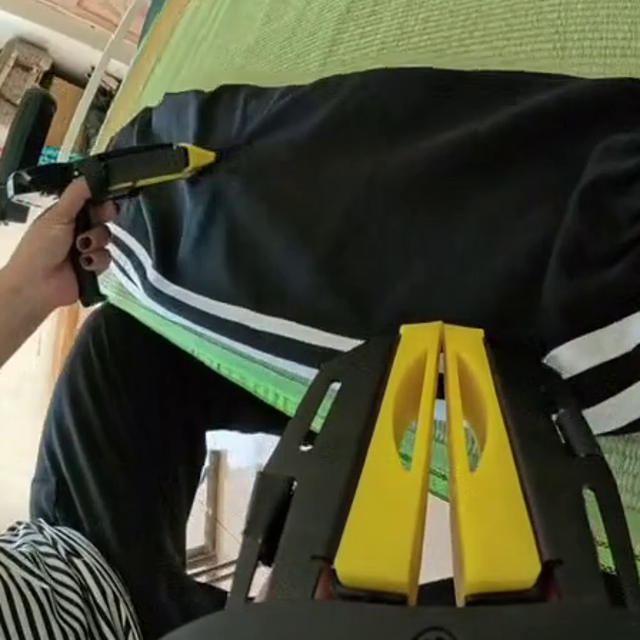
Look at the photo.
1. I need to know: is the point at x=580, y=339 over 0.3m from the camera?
No
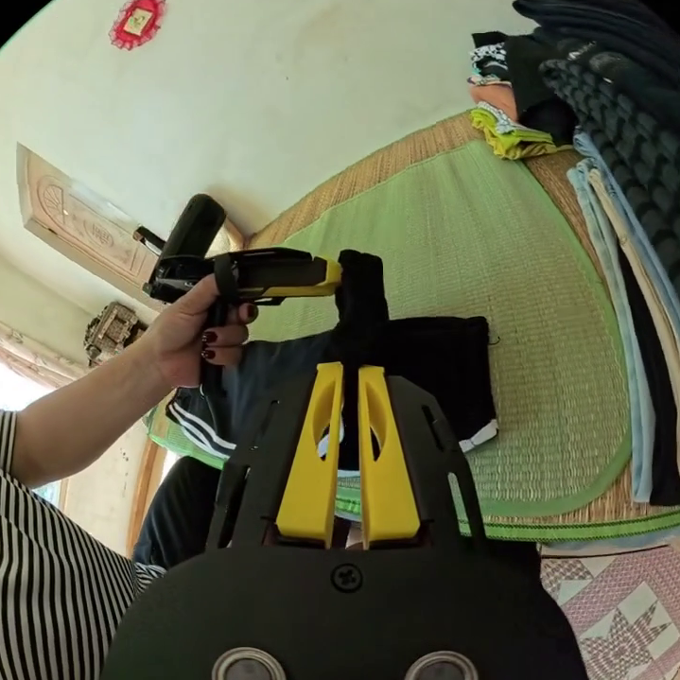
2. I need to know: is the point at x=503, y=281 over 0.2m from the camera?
Yes
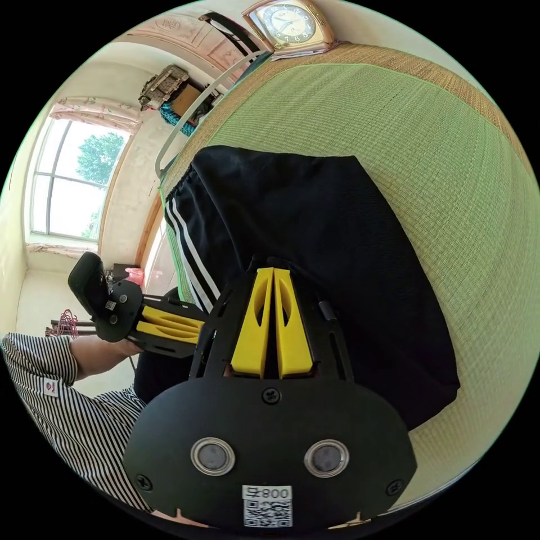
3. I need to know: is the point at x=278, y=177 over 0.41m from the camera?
No
